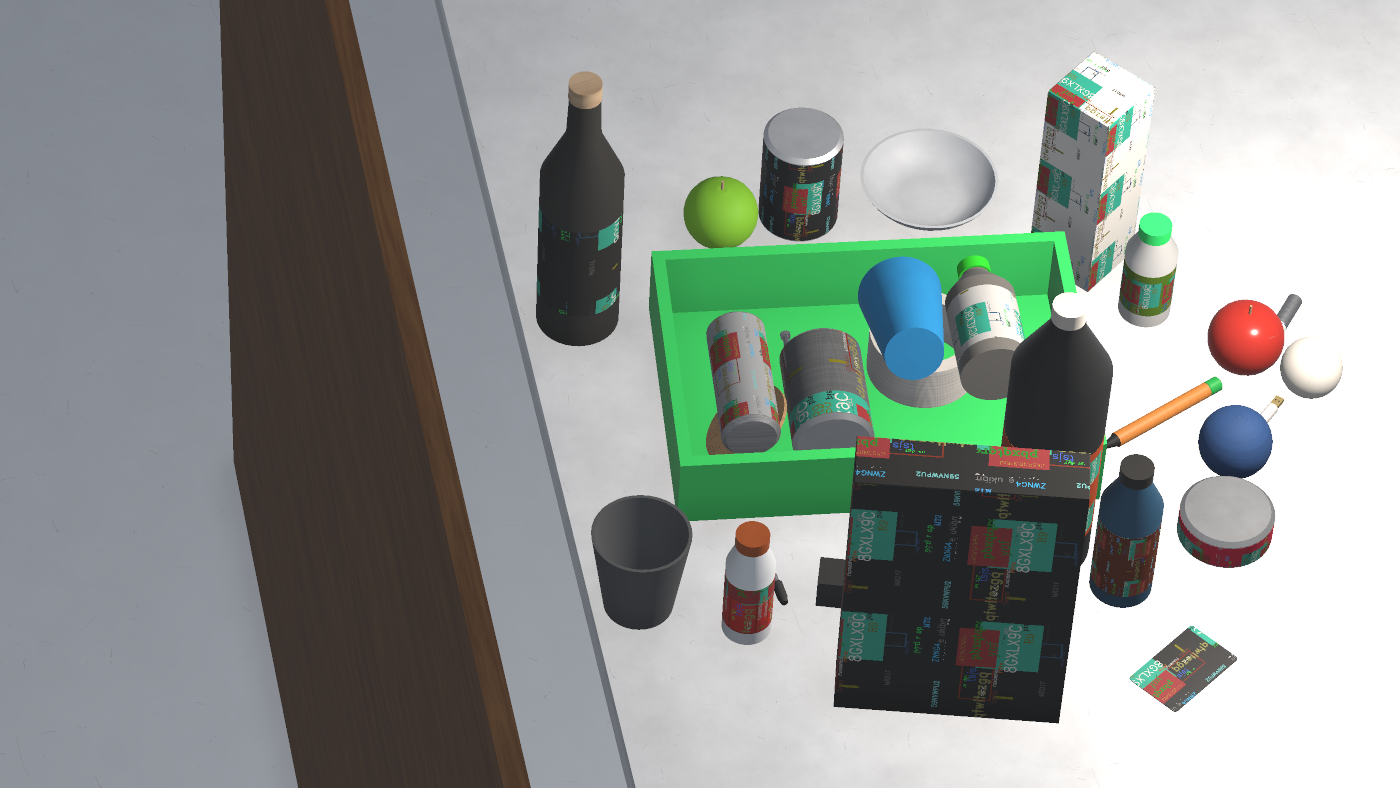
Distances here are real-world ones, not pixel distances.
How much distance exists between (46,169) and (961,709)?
6.594ft

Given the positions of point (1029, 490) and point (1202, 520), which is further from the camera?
point (1202, 520)

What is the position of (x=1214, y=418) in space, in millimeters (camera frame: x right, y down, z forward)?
(460, 22, 5149)

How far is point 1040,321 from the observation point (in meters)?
5.295

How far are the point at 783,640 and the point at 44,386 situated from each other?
1623 mm

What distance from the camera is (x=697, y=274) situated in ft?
17.218

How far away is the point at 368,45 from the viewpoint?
6.805m

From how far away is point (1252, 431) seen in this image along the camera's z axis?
5.135 meters

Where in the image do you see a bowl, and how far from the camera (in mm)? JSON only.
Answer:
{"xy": [929, 179], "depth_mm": 5409}

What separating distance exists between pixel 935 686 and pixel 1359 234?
721 millimetres

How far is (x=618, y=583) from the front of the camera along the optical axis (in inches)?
196.08

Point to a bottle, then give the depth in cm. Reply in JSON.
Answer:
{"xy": [1148, 272], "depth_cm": 524.5}

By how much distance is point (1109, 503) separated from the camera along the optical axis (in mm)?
4997

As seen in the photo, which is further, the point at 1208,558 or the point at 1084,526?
the point at 1208,558

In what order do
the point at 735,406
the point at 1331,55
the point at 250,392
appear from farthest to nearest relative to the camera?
the point at 250,392 > the point at 1331,55 > the point at 735,406

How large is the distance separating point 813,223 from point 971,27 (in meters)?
0.333

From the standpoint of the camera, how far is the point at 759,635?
502.3 centimetres

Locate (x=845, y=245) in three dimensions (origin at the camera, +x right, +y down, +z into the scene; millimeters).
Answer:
(133, -135, 5250)

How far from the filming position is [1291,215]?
17.723ft
